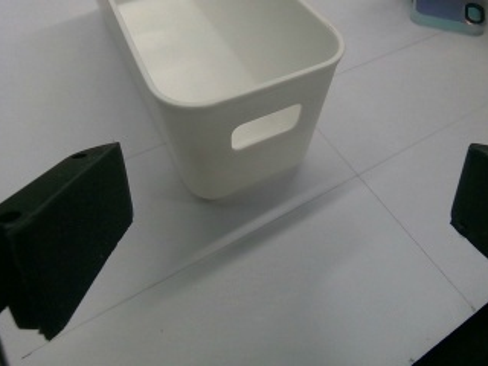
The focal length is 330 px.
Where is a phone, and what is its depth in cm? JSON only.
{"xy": [456, 16], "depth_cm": 34.4}
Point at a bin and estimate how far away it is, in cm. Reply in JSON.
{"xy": [235, 58], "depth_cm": 29.2}
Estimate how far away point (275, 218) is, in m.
0.215
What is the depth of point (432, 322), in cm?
18.6
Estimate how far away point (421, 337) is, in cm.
18.2
